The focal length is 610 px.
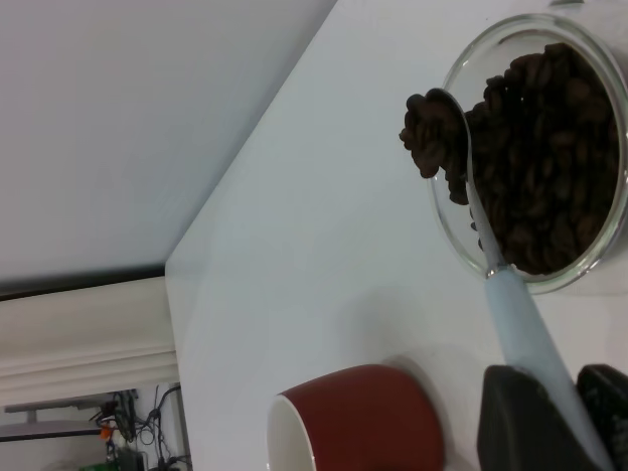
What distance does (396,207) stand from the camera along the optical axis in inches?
15.56

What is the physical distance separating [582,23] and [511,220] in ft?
0.362

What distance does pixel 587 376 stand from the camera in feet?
0.399

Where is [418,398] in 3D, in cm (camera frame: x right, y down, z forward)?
(6.2, 9.8, 36.8)

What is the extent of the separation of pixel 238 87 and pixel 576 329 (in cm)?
36.7

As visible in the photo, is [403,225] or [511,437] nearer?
[511,437]

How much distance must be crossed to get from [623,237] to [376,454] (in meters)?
0.173

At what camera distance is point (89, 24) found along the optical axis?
0.437 metres

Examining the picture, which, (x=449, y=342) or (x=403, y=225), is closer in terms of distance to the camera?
(x=449, y=342)

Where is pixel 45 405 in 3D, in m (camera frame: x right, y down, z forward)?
(-0.845, 0.536, 1.935)

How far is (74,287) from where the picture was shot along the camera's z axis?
1017 mm

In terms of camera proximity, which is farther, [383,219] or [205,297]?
[205,297]

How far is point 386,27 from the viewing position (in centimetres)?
39.1

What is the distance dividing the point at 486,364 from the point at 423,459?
0.224 feet

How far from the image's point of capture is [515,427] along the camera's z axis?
3.87 inches

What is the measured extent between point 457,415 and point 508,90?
0.213 metres

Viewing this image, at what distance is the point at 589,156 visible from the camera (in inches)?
7.44

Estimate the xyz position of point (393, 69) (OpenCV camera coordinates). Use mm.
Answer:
(50, -104, 388)

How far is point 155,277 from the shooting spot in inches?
39.53

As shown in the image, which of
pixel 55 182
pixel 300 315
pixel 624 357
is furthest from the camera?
pixel 55 182

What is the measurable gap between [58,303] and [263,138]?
529 millimetres

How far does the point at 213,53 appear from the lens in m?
0.493

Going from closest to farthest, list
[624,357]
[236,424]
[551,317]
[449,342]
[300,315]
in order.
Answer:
[624,357] < [551,317] < [449,342] < [300,315] < [236,424]
